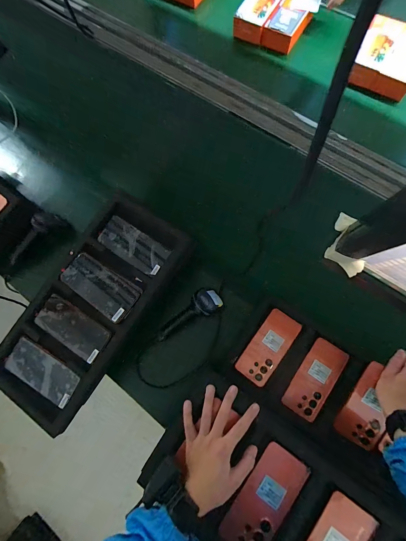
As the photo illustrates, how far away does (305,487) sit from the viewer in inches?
16.67

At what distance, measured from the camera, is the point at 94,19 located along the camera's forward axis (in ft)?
2.800

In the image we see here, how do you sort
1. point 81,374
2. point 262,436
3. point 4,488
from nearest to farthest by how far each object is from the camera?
point 262,436 < point 81,374 < point 4,488

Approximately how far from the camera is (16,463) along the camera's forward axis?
123.5 centimetres

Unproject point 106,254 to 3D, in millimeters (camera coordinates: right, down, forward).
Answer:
(-224, -38, 592)

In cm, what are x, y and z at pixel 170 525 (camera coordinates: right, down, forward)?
(-4.6, 36.3, 36.0)

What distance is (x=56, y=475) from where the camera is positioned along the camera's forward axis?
1277 mm

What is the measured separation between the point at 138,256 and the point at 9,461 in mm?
1384

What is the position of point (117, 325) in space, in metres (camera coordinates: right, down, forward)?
(-0.183, 0.118, 0.544)

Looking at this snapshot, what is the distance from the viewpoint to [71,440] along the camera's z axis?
1.358 m

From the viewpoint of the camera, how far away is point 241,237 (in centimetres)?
62.9

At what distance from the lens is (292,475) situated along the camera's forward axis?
0.430m

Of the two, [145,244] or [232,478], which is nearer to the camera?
[232,478]

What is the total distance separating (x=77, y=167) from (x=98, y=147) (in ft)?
0.311

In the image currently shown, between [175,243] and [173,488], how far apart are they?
0.443 metres

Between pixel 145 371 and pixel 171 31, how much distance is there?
124.5cm

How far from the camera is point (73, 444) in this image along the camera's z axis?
53.27 inches

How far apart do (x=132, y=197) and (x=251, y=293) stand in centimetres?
36.9

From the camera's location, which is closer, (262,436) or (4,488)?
(262,436)

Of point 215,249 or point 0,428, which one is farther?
point 0,428

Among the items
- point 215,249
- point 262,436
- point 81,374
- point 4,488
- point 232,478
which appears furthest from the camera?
point 4,488

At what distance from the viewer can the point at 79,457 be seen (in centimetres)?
133.8

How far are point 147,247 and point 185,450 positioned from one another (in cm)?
40.5
